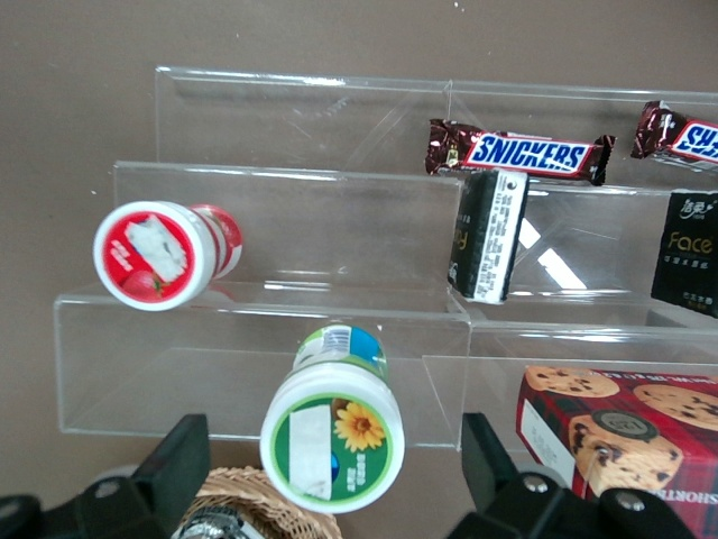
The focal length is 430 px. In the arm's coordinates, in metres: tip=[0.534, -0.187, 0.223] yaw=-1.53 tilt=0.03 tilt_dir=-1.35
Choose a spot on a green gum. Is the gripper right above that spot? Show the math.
Green gum: pixel (334, 439)
Going straight down, the gripper lands at: (337, 414)
Gap right in the image: about -0.001 m
Gap up in the image: about -0.010 m
Image right, in the arm's axes = (cos(yaw), sin(yaw)) = (cos(-1.53), sin(-1.53)) = (0.041, -0.999)
Image up, in the arm's axes = (-sin(yaw), cos(yaw)) = (0.999, 0.041)
Move = gap right * image right + gap up * image up = -0.001 * (0.041, -0.999) + (-0.010) * (0.999, 0.041) = (-0.010, 0.001) m
New position = tip + move = (0.534, -0.187) + (-0.010, 0.001) = (0.524, -0.186) m
Distance to move = sqrt((-0.010)^2 + 0.001^2) = 0.010 m
Lined up (within 0.02 m)? 0.010 < 0.02, so yes
